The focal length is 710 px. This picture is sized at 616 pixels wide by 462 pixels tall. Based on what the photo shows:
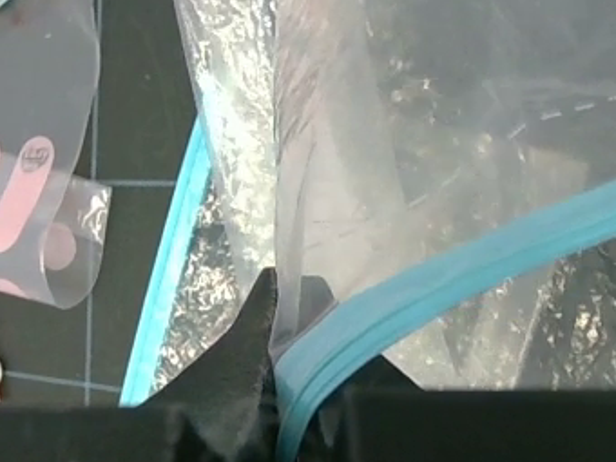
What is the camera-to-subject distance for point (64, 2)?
38.4 centimetres

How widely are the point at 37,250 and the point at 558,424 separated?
1.171 ft

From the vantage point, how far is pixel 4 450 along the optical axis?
0.033m

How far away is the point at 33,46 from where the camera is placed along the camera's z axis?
392 millimetres

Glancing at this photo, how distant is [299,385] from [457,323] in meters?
0.226

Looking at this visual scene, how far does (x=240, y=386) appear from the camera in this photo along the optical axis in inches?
3.52

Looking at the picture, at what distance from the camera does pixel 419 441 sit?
1.34 inches

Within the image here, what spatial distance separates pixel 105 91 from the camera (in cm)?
37.6

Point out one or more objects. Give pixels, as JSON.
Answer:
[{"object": "teal-blue zipper", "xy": [542, 234]}, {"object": "bag", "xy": [508, 42]}]

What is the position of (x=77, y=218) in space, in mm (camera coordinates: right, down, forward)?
(-121, -7, 374)

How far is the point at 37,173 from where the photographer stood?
37.9 centimetres

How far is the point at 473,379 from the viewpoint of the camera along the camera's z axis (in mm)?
302

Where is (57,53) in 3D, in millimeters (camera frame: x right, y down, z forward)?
(-137, -97, 385)

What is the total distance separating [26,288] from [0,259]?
0.068 ft

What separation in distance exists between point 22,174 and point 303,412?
33.9 cm
